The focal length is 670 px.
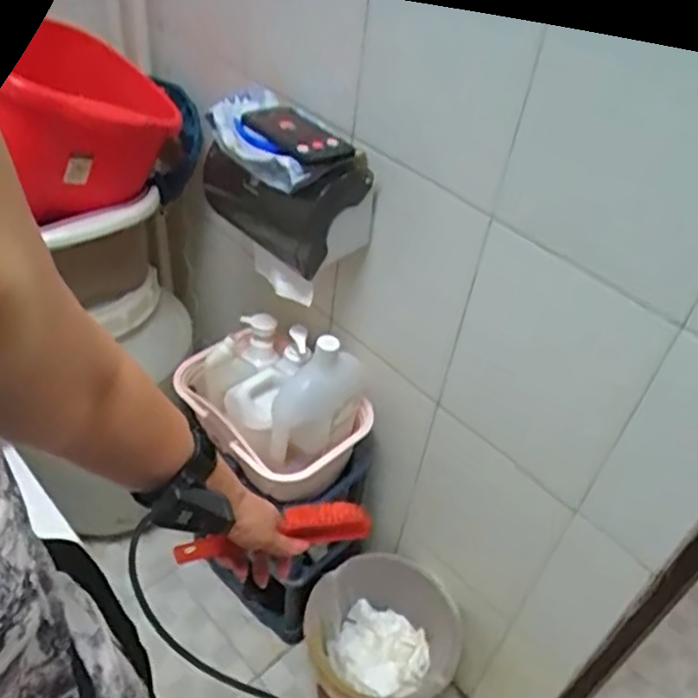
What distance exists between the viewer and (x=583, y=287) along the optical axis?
2.378 ft

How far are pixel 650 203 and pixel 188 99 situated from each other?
809 mm

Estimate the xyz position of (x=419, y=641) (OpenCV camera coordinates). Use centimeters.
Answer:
(12.5, 51.8, 119.2)

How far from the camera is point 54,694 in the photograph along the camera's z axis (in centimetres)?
35.1

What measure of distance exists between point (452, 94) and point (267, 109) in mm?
278

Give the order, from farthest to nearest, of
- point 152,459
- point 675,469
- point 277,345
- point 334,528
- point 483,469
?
point 277,345 > point 483,469 > point 675,469 > point 334,528 > point 152,459

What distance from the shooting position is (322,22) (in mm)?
908

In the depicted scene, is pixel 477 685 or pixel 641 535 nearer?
pixel 641 535

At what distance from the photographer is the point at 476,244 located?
819 mm

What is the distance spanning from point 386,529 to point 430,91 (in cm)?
72.1

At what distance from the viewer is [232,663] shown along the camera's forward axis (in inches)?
51.99

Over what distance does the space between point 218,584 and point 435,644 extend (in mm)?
475

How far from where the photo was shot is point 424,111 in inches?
32.12

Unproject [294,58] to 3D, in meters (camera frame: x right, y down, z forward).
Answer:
(-0.079, -0.417, 0.967)

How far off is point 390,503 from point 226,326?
1.529 feet

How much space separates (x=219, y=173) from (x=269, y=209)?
10.4 centimetres

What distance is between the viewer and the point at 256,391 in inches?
40.12

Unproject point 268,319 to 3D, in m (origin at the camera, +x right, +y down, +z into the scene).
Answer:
(-0.133, -0.049, 1.108)

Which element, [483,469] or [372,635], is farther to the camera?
[372,635]

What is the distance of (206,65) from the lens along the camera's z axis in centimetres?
105.5

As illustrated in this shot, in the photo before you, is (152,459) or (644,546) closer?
(152,459)

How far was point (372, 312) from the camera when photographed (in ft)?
3.405

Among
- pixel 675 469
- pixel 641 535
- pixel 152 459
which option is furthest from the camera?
pixel 641 535
